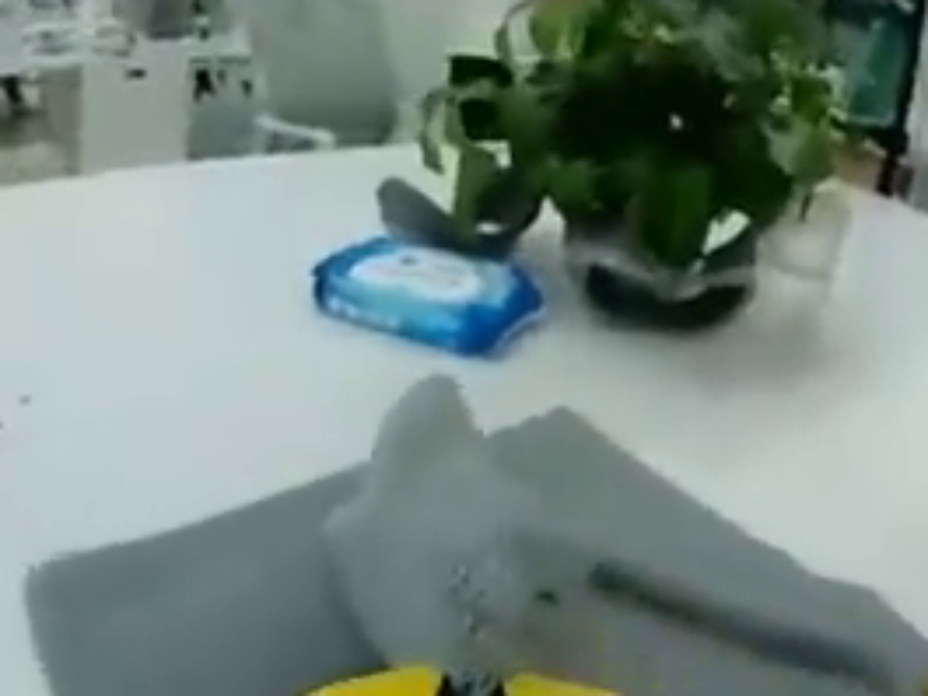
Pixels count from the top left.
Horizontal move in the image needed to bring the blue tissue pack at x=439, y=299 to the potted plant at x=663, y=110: right.
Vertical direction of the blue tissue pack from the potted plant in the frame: down
